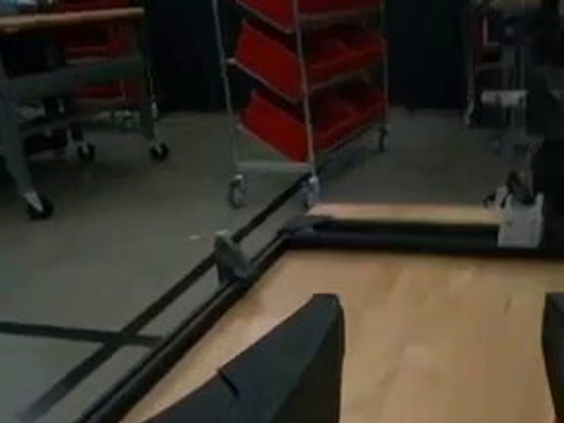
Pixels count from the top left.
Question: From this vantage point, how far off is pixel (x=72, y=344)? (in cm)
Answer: 216.4cm

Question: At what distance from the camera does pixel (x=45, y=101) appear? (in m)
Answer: 3.972m

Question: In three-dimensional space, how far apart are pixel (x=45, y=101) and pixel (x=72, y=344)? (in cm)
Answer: 221.8cm

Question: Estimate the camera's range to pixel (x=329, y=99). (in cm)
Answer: 329.9cm

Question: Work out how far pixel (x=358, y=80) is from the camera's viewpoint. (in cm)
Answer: 360.3cm

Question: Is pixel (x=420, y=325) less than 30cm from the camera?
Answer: No

